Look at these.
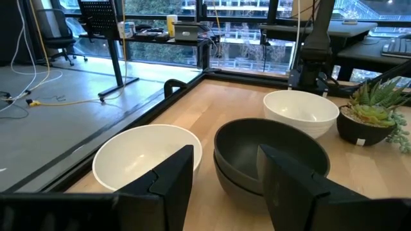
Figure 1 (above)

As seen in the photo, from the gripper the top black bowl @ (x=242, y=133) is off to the right.
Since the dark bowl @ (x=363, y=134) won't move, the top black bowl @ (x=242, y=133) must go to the right in the image to meet it.
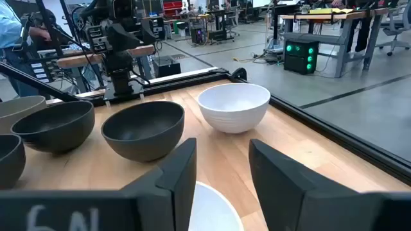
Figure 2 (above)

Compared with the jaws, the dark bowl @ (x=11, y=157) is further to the left in the image.
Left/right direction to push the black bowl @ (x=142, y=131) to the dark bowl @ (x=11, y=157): left.
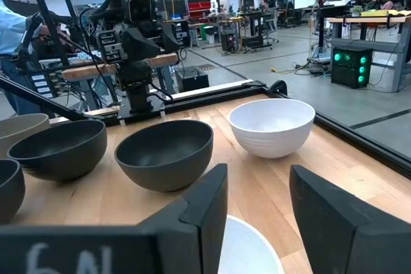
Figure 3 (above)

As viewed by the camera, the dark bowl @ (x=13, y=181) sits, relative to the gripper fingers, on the left.
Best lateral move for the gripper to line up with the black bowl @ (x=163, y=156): left.
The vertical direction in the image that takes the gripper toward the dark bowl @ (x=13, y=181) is down.
